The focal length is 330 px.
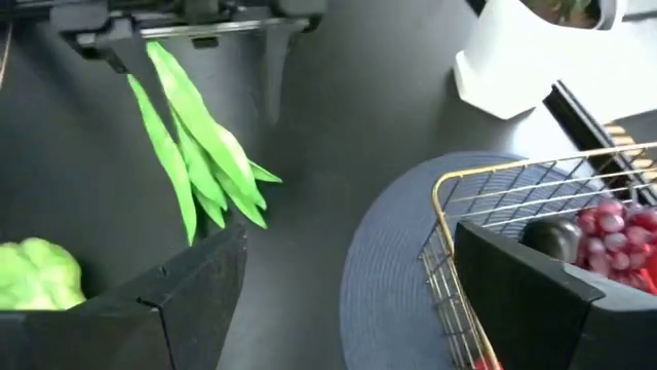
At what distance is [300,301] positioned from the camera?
318 millimetres

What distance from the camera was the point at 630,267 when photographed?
1.006ft

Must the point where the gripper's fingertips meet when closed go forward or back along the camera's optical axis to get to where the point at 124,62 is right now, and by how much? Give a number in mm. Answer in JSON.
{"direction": "forward", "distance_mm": 108}

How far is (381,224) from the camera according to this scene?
35.9 cm

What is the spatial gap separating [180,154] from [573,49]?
42.1 cm

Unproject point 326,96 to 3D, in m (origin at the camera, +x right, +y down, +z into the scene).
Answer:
(0.001, -0.114, 0.440)

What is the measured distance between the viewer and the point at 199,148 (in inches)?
13.82

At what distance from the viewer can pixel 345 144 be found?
40.6 centimetres

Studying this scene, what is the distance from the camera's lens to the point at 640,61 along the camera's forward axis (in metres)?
1.743

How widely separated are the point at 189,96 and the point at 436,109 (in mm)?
308

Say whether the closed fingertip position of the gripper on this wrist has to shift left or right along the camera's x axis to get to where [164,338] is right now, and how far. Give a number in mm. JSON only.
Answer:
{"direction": "left", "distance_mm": 40}

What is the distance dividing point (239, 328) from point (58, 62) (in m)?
0.430

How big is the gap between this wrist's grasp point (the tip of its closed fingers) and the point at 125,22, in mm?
214

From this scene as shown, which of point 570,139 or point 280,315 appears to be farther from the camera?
point 570,139

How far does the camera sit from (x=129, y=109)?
0.412 meters

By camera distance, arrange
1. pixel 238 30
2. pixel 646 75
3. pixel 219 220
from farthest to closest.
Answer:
pixel 646 75, pixel 219 220, pixel 238 30

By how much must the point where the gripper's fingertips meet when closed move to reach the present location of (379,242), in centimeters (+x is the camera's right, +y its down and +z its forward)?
(4.5, 4.4, 24.0)

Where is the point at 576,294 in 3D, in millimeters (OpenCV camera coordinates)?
(46, 21, 61)

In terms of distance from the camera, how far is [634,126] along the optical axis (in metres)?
1.531

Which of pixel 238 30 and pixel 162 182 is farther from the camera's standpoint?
pixel 162 182

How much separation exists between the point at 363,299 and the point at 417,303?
52 mm

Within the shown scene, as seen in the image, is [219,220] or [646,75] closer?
[219,220]

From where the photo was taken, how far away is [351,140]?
409 millimetres

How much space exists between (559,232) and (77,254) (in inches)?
18.30

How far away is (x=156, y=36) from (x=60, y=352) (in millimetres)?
249

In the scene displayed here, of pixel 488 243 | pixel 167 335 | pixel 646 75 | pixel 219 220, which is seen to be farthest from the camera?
pixel 646 75

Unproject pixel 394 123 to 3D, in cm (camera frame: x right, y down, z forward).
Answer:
(8.7, -7.4, 42.5)
